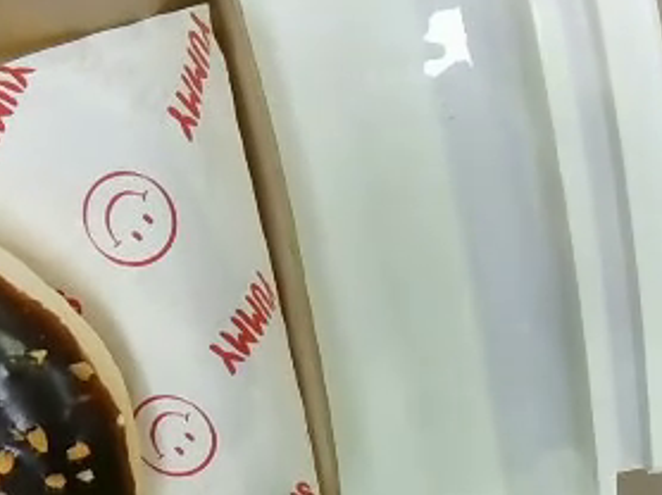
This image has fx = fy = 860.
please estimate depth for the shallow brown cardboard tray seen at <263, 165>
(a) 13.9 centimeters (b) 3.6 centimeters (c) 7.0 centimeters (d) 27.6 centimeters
a
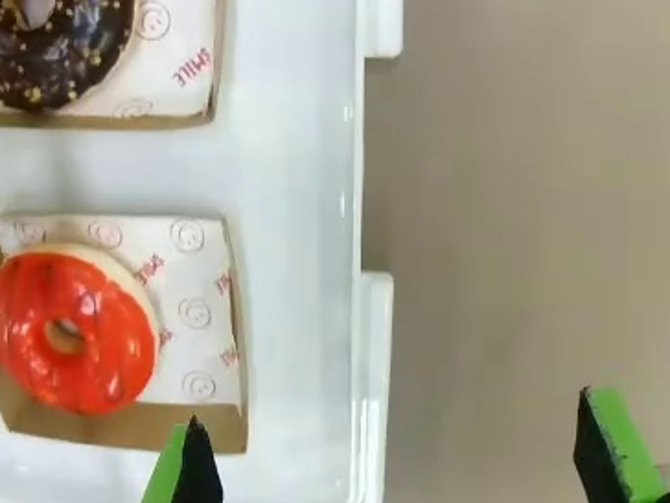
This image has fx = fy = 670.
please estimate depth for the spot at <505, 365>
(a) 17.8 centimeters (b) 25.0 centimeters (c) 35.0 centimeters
c
